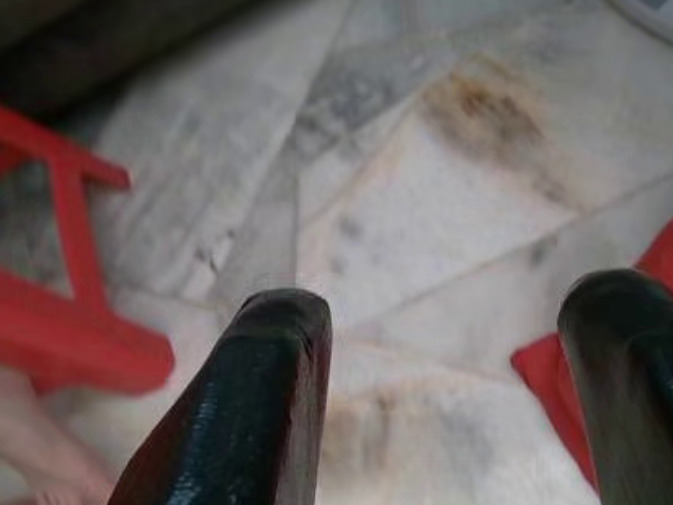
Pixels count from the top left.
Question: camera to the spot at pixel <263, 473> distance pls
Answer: 5.9 cm

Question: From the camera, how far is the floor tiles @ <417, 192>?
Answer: 79.3 cm

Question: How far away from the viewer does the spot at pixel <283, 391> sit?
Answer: 6.8 cm

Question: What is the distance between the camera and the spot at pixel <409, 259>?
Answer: 76.4 cm

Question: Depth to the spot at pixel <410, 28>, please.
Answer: 87.7 cm

